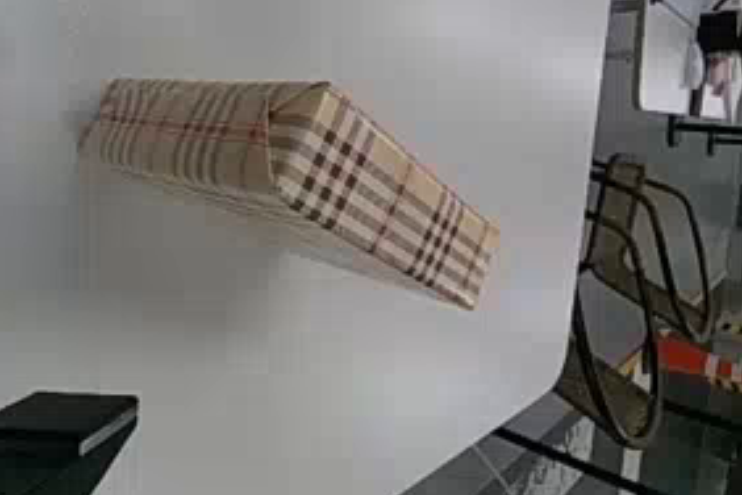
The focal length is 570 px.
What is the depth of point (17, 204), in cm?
18.3
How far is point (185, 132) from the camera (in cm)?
15.4
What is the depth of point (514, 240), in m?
0.467
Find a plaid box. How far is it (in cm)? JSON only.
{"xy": [267, 148], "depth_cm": 13.2}
